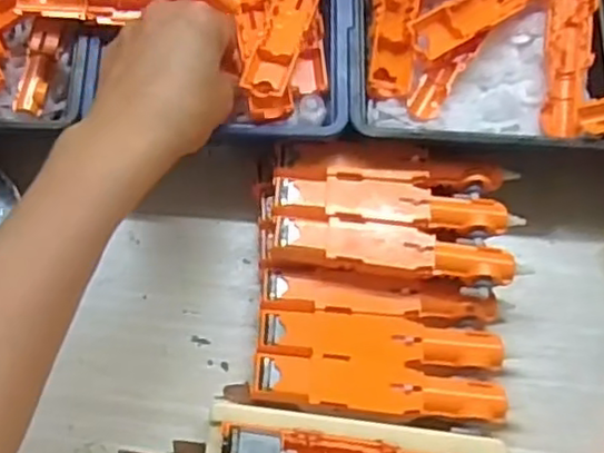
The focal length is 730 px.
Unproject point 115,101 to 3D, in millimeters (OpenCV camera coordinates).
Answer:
(-81, -54, 303)

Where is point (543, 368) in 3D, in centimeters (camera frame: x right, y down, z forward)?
(12.1, 7.2, 41.0)

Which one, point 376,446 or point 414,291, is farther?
point 414,291

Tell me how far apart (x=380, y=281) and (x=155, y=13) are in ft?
0.592

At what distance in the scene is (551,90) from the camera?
416 millimetres

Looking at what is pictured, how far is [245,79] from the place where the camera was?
0.378m

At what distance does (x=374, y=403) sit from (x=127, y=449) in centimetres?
12.6

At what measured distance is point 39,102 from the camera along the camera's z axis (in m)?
0.411

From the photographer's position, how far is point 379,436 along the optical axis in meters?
0.364

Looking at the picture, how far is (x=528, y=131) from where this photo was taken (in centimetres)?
41.6

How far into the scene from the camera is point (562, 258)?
437mm

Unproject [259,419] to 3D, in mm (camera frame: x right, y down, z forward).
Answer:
(-22, 92, 360)

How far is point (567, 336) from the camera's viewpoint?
16.44 inches

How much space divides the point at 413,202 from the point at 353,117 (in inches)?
2.14

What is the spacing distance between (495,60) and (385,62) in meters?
0.071

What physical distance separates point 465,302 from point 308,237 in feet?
0.284

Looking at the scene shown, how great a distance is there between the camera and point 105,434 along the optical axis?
0.370 metres

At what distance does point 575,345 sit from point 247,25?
0.814 ft

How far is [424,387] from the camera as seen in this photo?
0.375 meters
